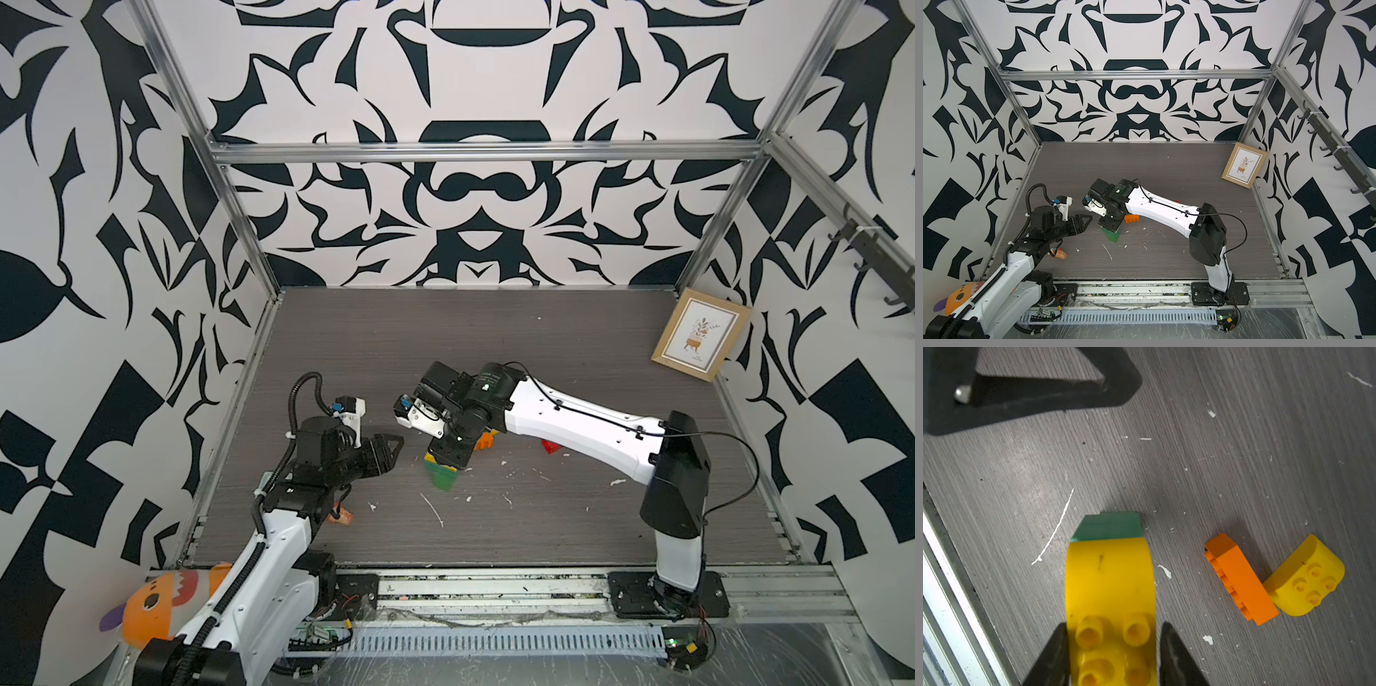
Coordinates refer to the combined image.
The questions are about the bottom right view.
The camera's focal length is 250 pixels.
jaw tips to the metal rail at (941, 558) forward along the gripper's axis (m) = 0.122
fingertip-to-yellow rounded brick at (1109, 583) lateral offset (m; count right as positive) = -0.004
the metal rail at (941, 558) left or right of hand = left
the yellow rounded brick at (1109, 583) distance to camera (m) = 0.090
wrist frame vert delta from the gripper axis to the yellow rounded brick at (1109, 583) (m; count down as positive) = -0.021
